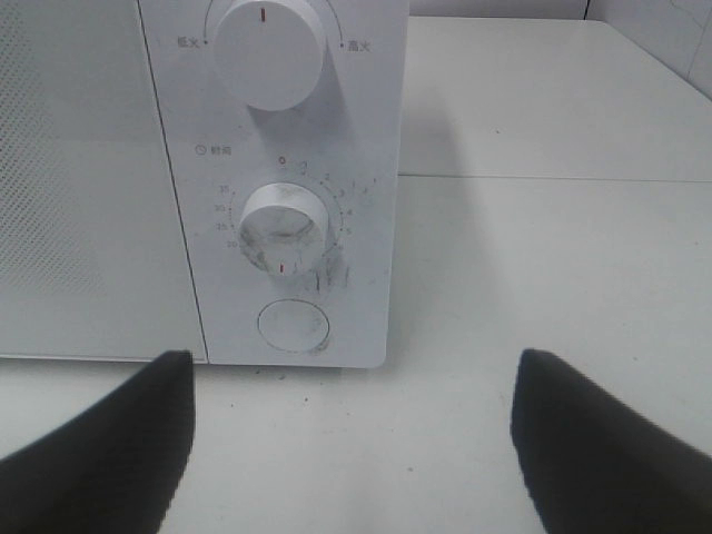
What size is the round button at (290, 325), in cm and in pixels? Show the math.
True size ≈ 3.5 cm
Edges: (258, 325), (328, 325)
Apparent size = 328 - 258 = 70 px
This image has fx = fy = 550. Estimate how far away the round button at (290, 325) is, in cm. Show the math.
Depth = focal length * true size / apparent size = 550 * 3.5 / 70 = 27.5 cm
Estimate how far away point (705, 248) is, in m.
0.425
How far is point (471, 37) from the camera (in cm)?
90.9
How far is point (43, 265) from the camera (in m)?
0.263
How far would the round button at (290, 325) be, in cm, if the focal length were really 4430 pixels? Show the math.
Depth = focal length * true size / apparent size = 4430 * 3.5 / 70 = 221.5 cm
